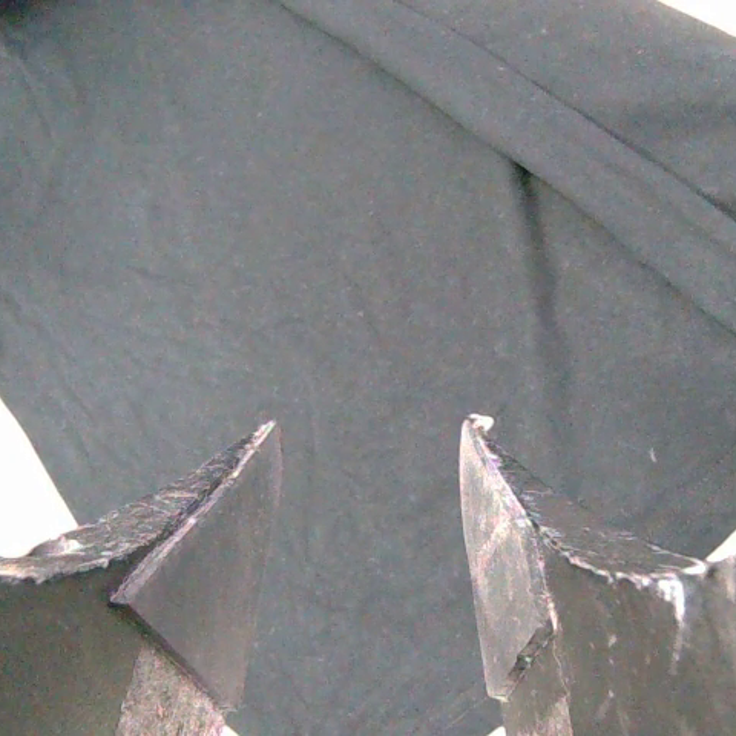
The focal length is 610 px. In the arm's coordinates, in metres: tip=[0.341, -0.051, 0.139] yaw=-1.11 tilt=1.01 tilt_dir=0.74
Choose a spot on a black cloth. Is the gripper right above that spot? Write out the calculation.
Black cloth: at (365, 223)
Going straight down, the gripper lands at: (499, 427)
Offset right in the picture ~ -0.065 m
Offset up in the picture ~ 0.100 m
Picture right, in the arm's axes = (cos(yaw), sin(yaw)) = (cos(-1.11), sin(-1.11)) = (0.445, -0.896)
Picture up, in the arm's axes = (-sin(yaw), cos(yaw)) = (0.896, 0.445)
Move = offset right * picture right + offset up * picture up = -0.065 * (0.445, -0.896) + 0.100 * (0.896, 0.445) = (0.061, 0.103) m
New position = tip + move = (0.341, -0.051) + (0.061, 0.103) = (0.402, 0.052) m
Distance to move = sqrt(0.061**2 + 0.103**2) = 0.120 m
Lined up (within 0.02 m)? 0.120 >= 0.02, so no
